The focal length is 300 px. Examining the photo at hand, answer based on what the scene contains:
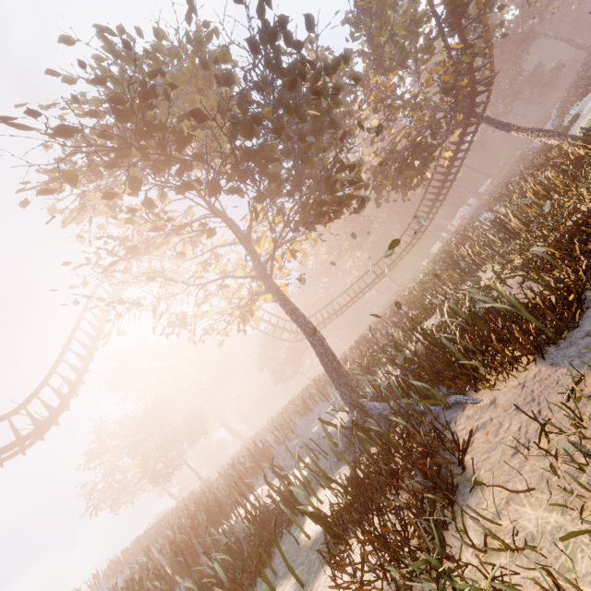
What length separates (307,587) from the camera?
13.7ft

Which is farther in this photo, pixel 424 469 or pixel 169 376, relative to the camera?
pixel 169 376

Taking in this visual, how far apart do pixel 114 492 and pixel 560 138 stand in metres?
58.1

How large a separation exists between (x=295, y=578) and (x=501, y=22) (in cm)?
2937

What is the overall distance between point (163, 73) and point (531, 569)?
9.11 m

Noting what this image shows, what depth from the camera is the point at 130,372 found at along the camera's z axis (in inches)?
1945

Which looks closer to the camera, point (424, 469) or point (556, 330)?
point (424, 469)

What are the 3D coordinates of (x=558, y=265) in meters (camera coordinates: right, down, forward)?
(4.80, -0.55, 5.40)

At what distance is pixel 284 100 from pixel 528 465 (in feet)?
27.8

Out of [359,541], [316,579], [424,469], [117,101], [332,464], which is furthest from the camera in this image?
[332,464]

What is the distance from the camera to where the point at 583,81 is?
37.6 metres

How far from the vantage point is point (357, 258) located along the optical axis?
57719mm

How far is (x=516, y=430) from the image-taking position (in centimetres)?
338

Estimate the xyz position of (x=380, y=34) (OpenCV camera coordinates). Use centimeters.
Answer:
(519, -1586, 1797)

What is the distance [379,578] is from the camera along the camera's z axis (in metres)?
3.20

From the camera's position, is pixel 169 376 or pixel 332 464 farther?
pixel 169 376

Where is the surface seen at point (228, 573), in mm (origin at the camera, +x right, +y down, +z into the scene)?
(-1286, 5348, 5676)

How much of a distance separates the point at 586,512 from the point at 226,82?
10.3 m

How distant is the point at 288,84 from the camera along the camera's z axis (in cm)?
714

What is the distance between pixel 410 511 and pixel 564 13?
311 feet

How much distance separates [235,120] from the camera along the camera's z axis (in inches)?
302

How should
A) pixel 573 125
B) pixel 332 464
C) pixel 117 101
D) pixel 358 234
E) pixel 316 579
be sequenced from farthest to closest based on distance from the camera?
pixel 358 234
pixel 573 125
pixel 332 464
pixel 117 101
pixel 316 579

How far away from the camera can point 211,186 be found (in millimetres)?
7625
